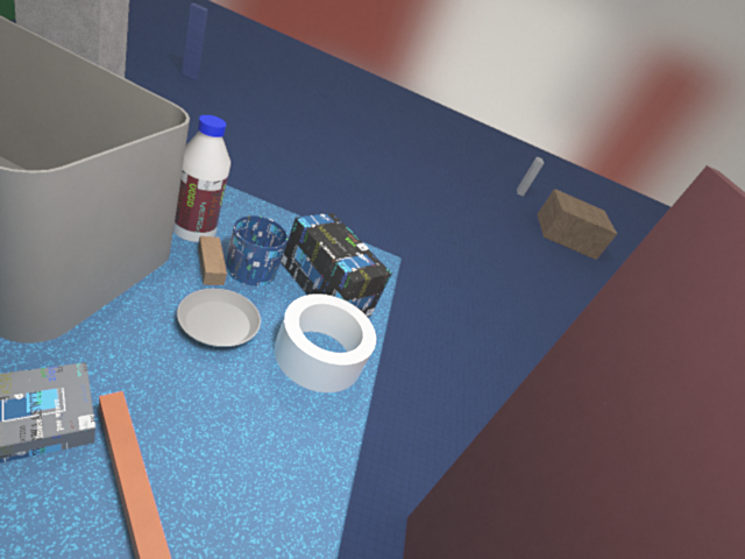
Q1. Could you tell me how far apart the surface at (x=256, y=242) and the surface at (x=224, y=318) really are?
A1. 14.0 centimetres

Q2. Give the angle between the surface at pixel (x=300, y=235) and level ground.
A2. 89°

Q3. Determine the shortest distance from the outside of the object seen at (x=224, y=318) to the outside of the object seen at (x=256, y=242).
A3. 3.7 centimetres

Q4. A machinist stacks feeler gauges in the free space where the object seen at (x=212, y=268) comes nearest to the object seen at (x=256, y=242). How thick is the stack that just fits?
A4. 0.6 centimetres

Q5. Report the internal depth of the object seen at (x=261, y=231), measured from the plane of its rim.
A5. 5.9 centimetres

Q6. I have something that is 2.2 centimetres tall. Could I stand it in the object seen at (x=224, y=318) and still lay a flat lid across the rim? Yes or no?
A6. no

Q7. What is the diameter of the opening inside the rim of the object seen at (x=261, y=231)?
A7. 6.5 centimetres

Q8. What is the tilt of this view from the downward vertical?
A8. 56°

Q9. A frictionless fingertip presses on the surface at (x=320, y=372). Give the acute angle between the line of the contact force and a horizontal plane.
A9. 0°

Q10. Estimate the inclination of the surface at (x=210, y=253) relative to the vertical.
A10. 89°

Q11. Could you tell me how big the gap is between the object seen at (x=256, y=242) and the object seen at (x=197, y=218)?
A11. 4.0 centimetres

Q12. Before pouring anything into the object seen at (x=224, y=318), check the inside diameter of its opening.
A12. 8.7 centimetres

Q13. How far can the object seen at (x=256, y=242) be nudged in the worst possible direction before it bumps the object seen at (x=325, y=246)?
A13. 1.3 centimetres

